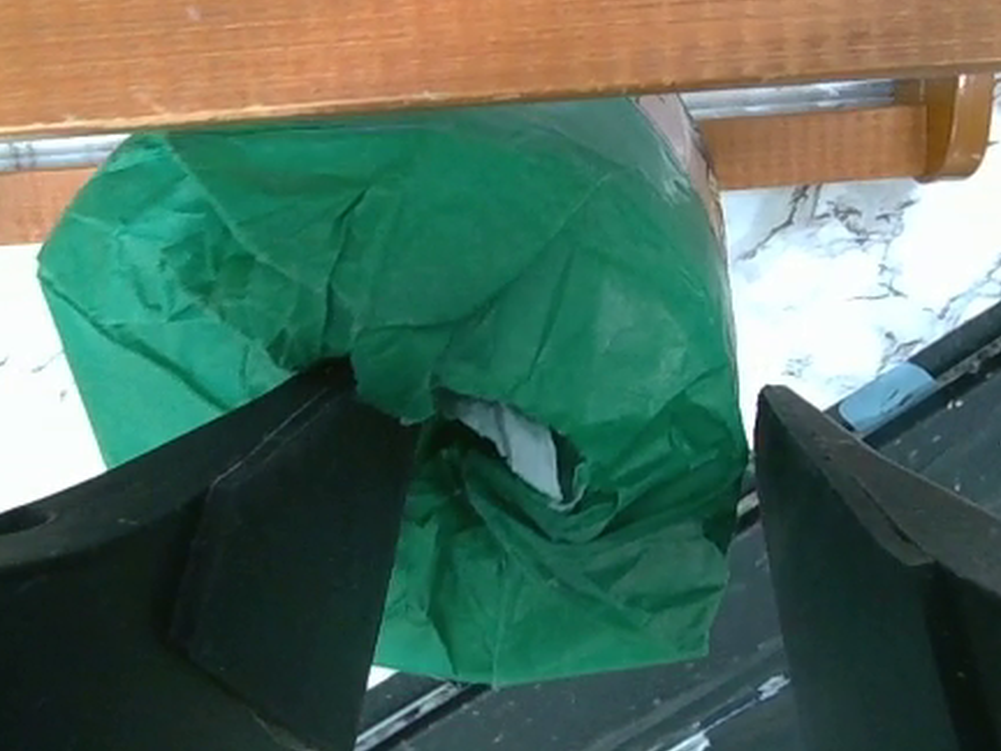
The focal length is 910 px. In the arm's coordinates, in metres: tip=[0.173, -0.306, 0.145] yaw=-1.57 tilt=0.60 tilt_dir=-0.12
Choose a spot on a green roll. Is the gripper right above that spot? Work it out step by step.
Green roll: pixel (513, 270)
Spot straight below the gripper: (565, 408)
Gap right in the picture ≈ -0.008 m
Gap up in the picture ≈ 0.028 m
Picture right, in the arm's axes = (cos(yaw), sin(yaw)) = (cos(-1.57), sin(-1.57)) = (0.001, -1.000)
Picture up, in the arm's axes = (-sin(yaw), cos(yaw)) = (1.000, 0.001)
Move = gap right × picture right + gap up × picture up = -0.008 × (0.001, -1.000) + 0.028 × (1.000, 0.001) = (0.028, 0.008) m
New position = tip + move = (0.173, -0.306) + (0.028, 0.008) = (0.201, -0.298) m
Length of the move = √(0.028² + 0.008²) = 0.029 m
Lined up (within 0.02 m)? 0.029 ≥ 0.02, so no
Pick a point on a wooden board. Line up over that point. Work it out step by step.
Wooden board: pixel (647, 5)
Spot straight below the gripper: (565, 408)
Gap right in the picture ≈ 0.010 m
Gap up in the picture ≈ 0.062 m
Picture right, in the arm's axes = (cos(yaw), sin(yaw)) = (cos(-1.57), sin(-1.57)) = (0.001, -1.000)
Picture up, in the arm's axes = (-sin(yaw), cos(yaw)) = (1.000, 0.001)
Move = gap right × picture right + gap up × picture up = 0.010 × (0.001, -1.000) + 0.062 × (1.000, 0.001) = (0.062, -0.010) m
New position = tip + move = (0.173, -0.306) + (0.062, -0.010) = (0.235, -0.316) m
Length of the move = √(0.062² + (-0.010)²) = 0.063 m
Lined up to begin with (within 0.02 m)? 0.063 ≥ 0.02, so no
